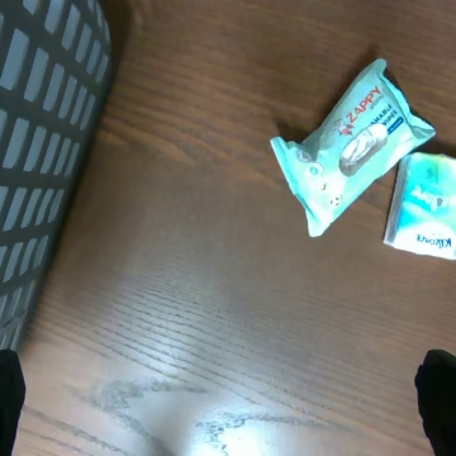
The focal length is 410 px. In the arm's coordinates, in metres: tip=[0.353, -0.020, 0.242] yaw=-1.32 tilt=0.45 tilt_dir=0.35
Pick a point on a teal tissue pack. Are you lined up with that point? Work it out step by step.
Teal tissue pack: at (436, 179)
Spot straight below the gripper: (229, 267)
Error right in the picture ≈ 0.152 m
Error up in the picture ≈ 0.071 m
Picture right, in the arm's axes = (cos(yaw), sin(yaw)) = (cos(-1.32), sin(-1.32)) = (0.248, -0.969)
Picture up, in the arm's axes = (-sin(yaw), cos(yaw)) = (0.969, 0.248)
Move = error right * picture right + error up * picture up = 0.152 * (0.248, -0.969) + 0.071 * (0.969, 0.248) = (0.106, -0.130) m
Target = tip + move = (0.353, -0.020) + (0.106, -0.130) = (0.459, -0.150) m
Length of the move = sqrt(0.106^2 + (-0.130)^2) = 0.168 m
Lined up (within 0.02 m)? 0.168 >= 0.02, so no
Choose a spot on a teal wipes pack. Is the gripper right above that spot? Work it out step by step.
Teal wipes pack: at (369, 133)
Spot straight below the gripper: (229, 267)
Error right in the picture ≈ 0.101 m
Error up in the picture ≈ 0.102 m
Picture right, in the arm's axes = (cos(yaw), sin(yaw)) = (cos(-1.32), sin(-1.32)) = (0.248, -0.969)
Picture up, in the arm's axes = (-sin(yaw), cos(yaw)) = (0.969, 0.248)
Move = error right * picture right + error up * picture up = 0.101 * (0.248, -0.969) + 0.102 * (0.969, 0.248) = (0.124, -0.073) m
Target = tip + move = (0.353, -0.020) + (0.124, -0.073) = (0.477, -0.093) m
Length of the move = sqrt(0.124^2 + (-0.073)^2) = 0.144 m
Lined up (within 0.02 m)? 0.144 >= 0.02, so no
